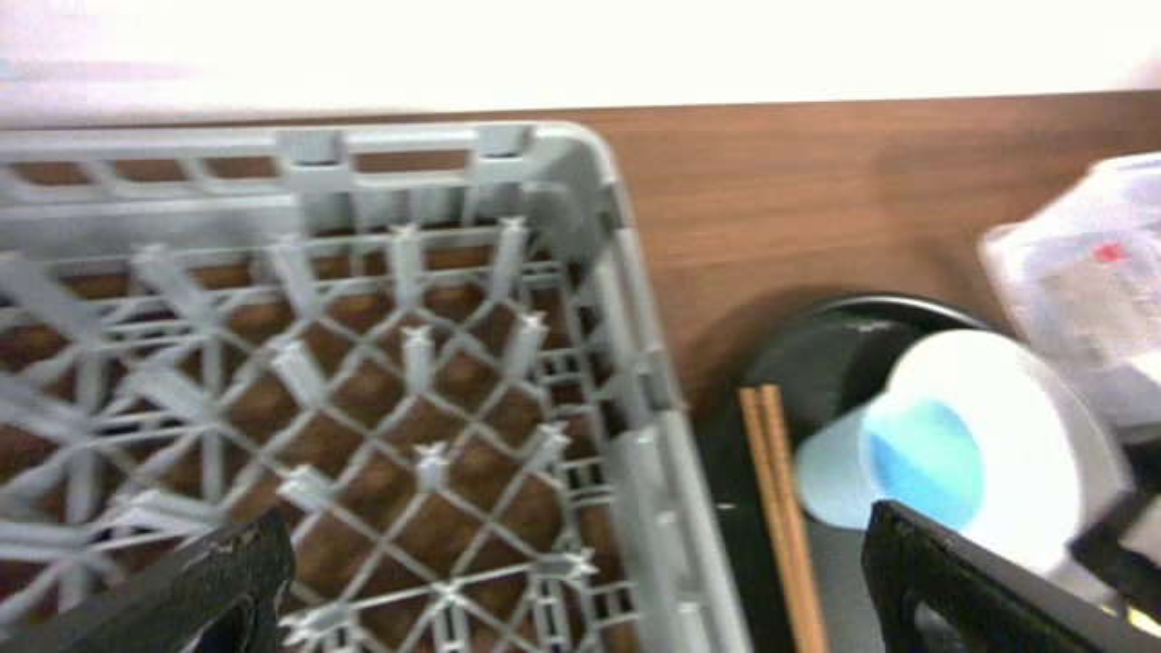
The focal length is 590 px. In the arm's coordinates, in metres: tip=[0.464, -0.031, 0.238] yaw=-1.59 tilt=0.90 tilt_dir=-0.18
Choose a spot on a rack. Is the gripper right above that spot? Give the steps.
Rack: pixel (617, 272)
Going straight down, the gripper lands at: (486, 578)
Error right in the image ≈ 0.052 m
Error up in the image ≈ 0.143 m
Image right, in the arm's axes = (cos(yaw), sin(yaw)) = (cos(-1.59), sin(-1.59)) = (-0.019, -1.000)
Image up, in the arm's axes = (-sin(yaw), cos(yaw)) = (1.000, -0.019)
Move = error right · image right + error up · image up = 0.052 · (-0.019, -1.000) + 0.143 · (1.000, -0.019) = (0.142, -0.055) m
Goal = tip + move = (0.464, -0.031) + (0.142, -0.055) = (0.606, -0.086) m
Length of the move = √(0.142² + (-0.055)²) = 0.152 m
Lined up (within 0.02 m)? 0.152 ≥ 0.02, so no
